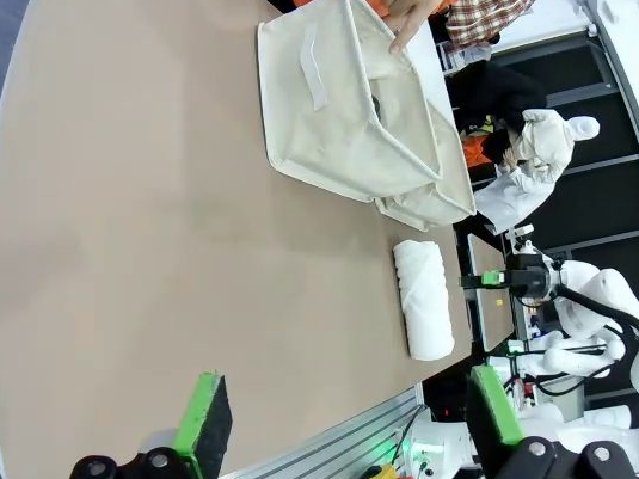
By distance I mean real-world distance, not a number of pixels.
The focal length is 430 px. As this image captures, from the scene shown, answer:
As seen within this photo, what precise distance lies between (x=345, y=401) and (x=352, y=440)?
32.3 centimetres

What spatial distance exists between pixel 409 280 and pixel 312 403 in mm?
343

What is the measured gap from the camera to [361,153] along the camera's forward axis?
1.648 feet

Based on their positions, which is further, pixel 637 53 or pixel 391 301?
pixel 637 53

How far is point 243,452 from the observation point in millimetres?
356

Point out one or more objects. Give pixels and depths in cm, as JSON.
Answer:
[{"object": "baskets", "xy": [343, 123], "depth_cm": 45.8}]

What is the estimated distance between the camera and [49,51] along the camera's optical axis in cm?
26.8

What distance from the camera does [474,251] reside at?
2.04 m

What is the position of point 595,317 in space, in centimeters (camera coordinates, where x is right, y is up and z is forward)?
(55.1, -15.0, 73.5)

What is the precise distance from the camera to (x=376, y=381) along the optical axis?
1.995ft

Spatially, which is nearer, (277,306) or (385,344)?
(277,306)

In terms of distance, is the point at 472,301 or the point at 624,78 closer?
the point at 472,301

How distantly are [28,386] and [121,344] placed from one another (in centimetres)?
8.1

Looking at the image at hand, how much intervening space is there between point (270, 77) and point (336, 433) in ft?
2.01

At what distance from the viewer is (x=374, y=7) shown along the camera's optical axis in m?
0.84

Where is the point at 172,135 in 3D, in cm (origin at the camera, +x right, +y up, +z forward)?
(-13.4, 9.5, 37.3)

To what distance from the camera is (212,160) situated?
41.4 cm

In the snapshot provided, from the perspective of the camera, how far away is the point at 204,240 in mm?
383
